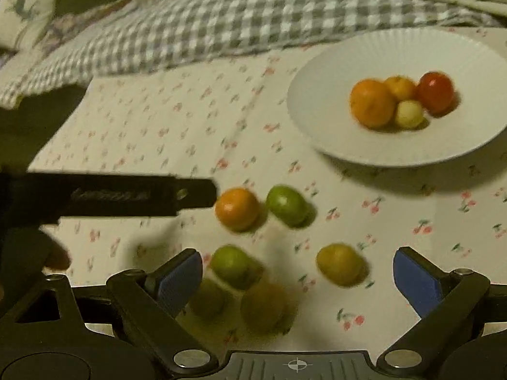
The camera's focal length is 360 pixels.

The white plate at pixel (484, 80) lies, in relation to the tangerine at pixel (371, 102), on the right side of it in the image.
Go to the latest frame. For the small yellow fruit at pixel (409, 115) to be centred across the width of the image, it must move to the left.
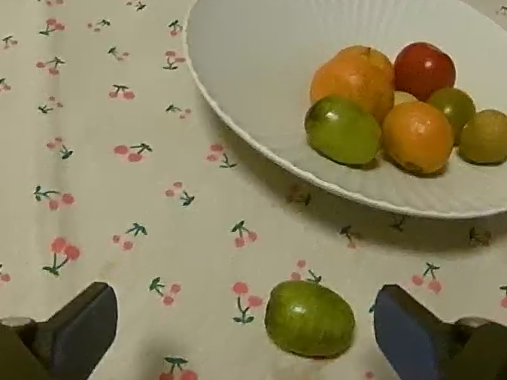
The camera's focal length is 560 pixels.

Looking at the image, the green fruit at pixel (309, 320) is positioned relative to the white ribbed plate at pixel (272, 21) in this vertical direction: down.
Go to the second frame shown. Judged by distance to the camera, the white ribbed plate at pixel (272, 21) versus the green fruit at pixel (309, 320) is farther.
